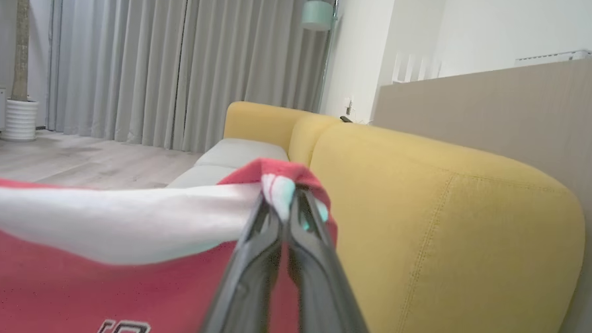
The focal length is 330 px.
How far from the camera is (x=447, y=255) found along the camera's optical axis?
50.7 centimetres

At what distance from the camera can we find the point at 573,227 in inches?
20.49

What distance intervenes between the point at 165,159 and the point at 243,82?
1.189 m

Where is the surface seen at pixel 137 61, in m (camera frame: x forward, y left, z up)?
(3.385, 1.684, 1.118)

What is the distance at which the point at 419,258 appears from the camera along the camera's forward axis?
20.68 inches

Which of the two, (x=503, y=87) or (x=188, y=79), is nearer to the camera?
(x=503, y=87)

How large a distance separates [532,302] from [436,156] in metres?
0.275

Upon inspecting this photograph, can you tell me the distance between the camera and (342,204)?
0.899 metres

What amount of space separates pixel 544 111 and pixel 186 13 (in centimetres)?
347.2

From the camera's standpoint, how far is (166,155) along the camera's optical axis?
125.97 inches

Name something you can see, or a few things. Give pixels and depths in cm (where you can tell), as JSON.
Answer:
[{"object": "yellow sofa", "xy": [421, 219], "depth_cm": 53.4}, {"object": "shorts", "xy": [23, 285]}]

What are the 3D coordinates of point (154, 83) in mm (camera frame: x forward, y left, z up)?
(3443, 1527, 896)

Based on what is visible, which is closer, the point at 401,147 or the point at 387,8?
the point at 401,147

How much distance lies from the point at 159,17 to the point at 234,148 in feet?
6.914

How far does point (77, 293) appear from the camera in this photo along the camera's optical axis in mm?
120

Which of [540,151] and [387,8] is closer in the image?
[540,151]

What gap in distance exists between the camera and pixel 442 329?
20.64 inches

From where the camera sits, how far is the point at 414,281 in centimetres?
53.0
